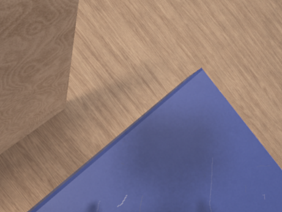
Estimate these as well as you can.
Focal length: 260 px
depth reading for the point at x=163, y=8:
115.2 cm
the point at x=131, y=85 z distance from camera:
103.0 cm
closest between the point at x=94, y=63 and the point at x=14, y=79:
the point at x=14, y=79
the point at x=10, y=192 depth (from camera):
83.5 cm
